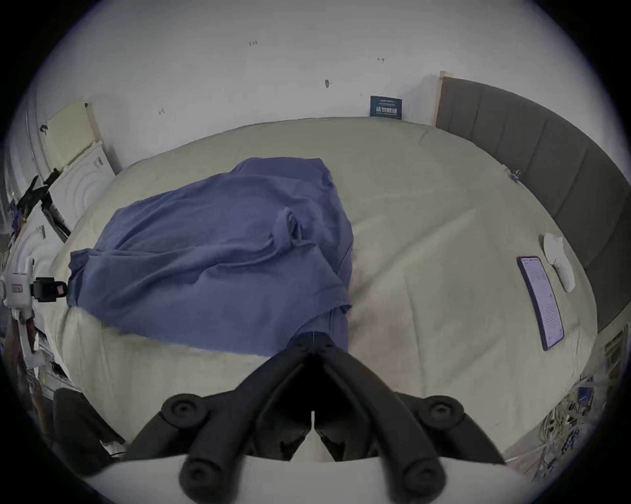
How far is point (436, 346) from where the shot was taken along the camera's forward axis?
140 mm

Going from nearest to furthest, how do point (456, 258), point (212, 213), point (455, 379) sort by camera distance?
point (455, 379) < point (456, 258) < point (212, 213)

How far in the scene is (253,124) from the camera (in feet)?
2.555

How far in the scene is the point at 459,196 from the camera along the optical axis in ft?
0.888

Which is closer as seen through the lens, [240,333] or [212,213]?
[240,333]

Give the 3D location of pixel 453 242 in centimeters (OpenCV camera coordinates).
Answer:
(18.8, -1.4, 21.1)

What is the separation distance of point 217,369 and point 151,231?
0.860 feet

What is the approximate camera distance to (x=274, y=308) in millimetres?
170

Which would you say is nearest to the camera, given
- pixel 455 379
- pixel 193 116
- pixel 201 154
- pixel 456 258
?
pixel 455 379

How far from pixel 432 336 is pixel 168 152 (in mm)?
1335

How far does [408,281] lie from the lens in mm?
186

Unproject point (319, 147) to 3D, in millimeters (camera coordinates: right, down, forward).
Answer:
(11, -271, 435)

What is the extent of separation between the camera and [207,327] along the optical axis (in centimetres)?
16.2

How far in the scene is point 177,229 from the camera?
9.51 inches

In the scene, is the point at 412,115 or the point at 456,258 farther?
the point at 412,115

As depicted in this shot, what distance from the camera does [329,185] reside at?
270mm

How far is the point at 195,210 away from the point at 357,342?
0.299 meters

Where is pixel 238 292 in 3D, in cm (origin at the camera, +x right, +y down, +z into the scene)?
(-8.0, 4.2, 18.1)

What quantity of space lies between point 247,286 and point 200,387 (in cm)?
12.0

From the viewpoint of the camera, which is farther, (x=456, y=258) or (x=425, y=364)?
(x=456, y=258)

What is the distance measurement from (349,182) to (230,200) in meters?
0.199

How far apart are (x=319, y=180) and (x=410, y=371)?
271mm

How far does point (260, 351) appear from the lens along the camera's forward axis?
151 millimetres
